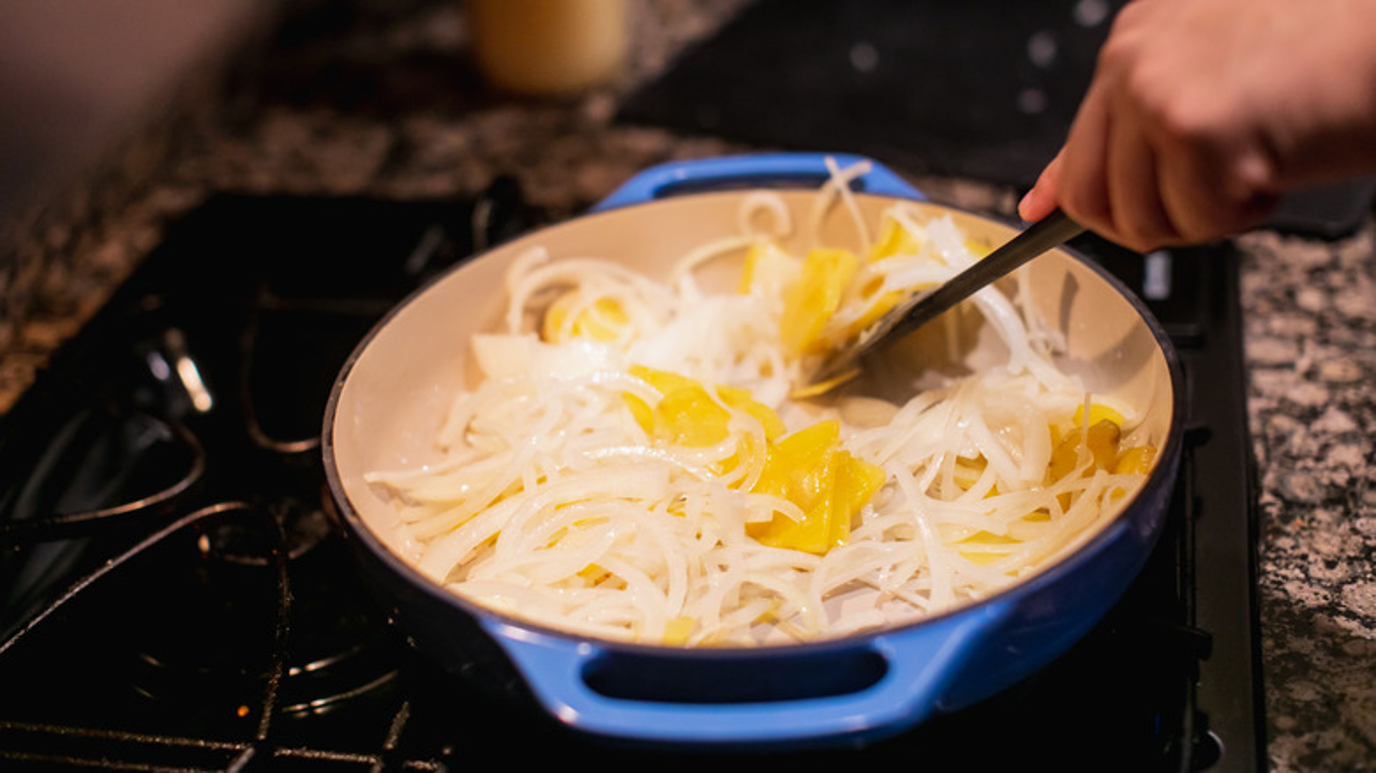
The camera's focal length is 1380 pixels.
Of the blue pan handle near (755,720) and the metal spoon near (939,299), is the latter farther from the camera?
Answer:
yes
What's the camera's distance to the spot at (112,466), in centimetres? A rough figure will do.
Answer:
About 57 centimetres from the camera.
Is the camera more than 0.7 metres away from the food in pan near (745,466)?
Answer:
no
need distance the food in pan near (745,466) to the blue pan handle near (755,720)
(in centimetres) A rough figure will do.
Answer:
It's about 13 centimetres.
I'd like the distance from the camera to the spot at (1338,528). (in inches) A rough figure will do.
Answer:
20 inches.
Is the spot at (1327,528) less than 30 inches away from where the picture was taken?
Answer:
yes
